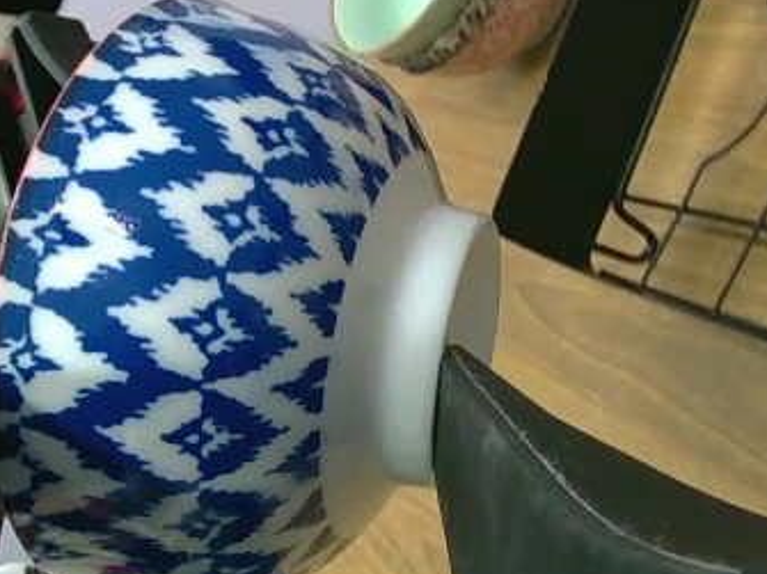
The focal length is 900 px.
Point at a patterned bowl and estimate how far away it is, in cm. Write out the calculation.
Position in the image: (241, 270)
Edges: (4, 247), (434, 398)
Apparent size = sqrt((434 - 4)**2 + (398 - 247)**2) = 456 px
True size ~ 6.5 cm
Distance from the camera = focal length * true size / apparent size = 900 * 6.5 / 456 = 12.8 cm
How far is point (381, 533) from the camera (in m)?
0.48
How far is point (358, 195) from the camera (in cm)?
12.9
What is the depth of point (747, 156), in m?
0.33
